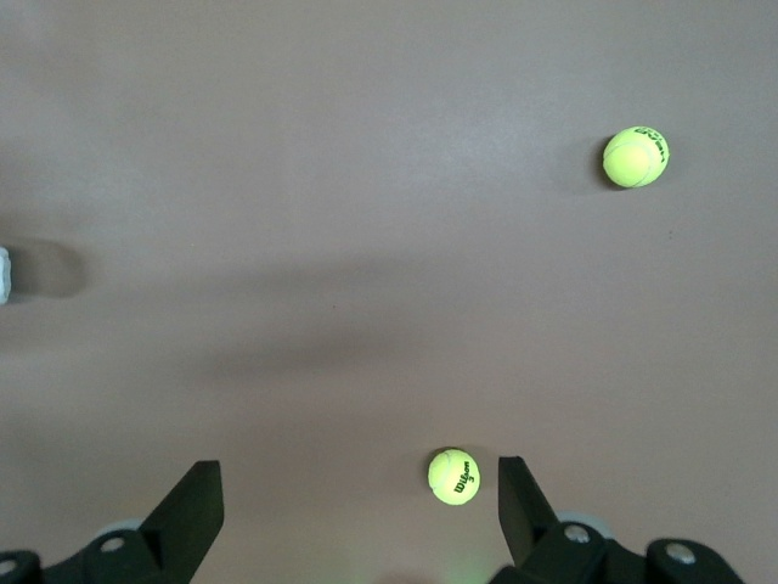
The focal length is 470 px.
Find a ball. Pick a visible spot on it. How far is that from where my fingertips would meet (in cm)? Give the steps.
Where the fingertips would meet: pixel (361, 465), depth ≈ 16.4 cm
Ball: pixel (636, 155), depth ≈ 50.5 cm
Ahead = object depth − fingertip depth = 50.5 − 16.4 = 34.1 cm
Right of the fingertips ≈ 27.5 cm
Down from the fingertips ≈ -21.0 cm
Total distance = √(ahead² + right² + down²) = √(34.1² + 27.5² + (-21.0)²) = 48.6 cm
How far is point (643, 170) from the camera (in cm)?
51.0
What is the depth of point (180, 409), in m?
0.657
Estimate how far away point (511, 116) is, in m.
0.556
